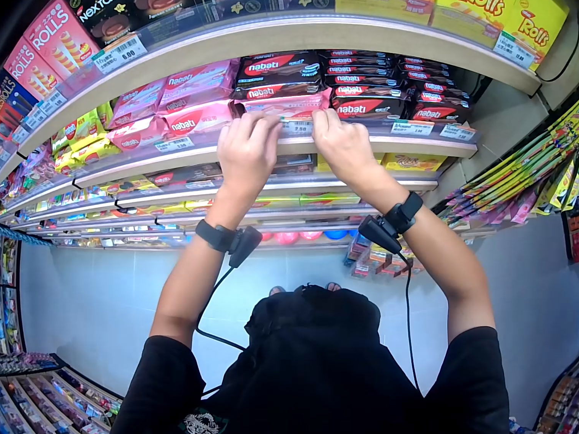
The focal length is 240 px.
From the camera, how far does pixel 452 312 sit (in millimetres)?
233

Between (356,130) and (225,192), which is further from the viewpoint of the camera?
(225,192)

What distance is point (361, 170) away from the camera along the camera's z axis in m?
0.300

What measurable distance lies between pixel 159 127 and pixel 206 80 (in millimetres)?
117

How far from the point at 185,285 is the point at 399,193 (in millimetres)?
322

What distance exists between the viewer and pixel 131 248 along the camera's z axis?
1.497 m

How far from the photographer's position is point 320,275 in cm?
140.5

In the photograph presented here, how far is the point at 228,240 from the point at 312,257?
1.114 m

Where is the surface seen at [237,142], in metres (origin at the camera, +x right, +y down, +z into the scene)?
(-0.068, -0.099, 0.296)

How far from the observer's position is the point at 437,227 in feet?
0.867

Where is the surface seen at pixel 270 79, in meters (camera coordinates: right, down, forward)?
(-0.028, -0.193, 0.290)

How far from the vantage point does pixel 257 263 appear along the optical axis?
1.314 meters

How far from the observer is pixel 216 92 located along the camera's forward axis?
30.2 centimetres

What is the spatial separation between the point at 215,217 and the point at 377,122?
303mm

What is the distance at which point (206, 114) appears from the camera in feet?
1.118

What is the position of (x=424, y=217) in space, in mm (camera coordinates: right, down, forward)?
(177, -1, 273)

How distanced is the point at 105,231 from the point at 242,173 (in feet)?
4.350

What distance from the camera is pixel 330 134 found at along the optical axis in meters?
0.289

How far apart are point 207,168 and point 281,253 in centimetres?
93.0
